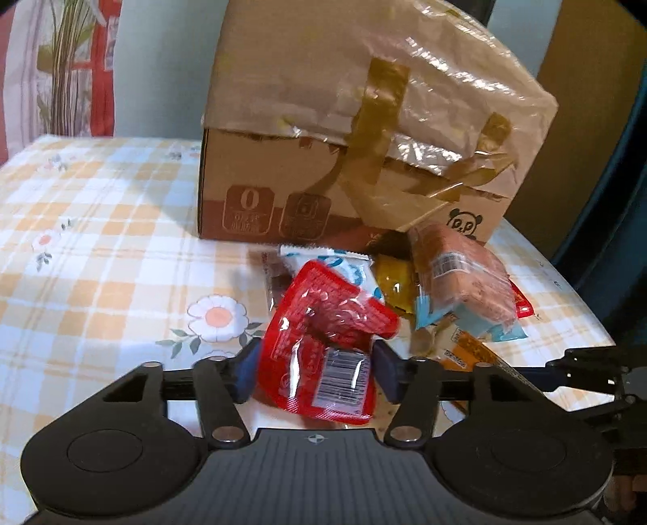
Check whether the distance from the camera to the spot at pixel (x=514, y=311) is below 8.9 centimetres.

nope

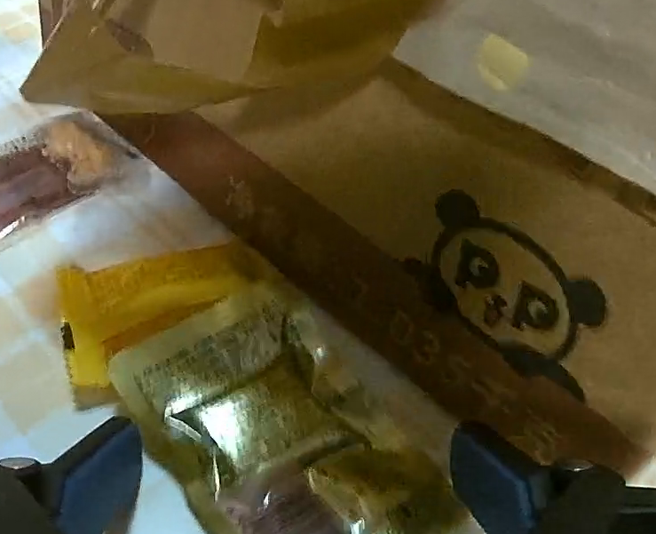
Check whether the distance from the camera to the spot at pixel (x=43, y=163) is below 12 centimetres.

nope

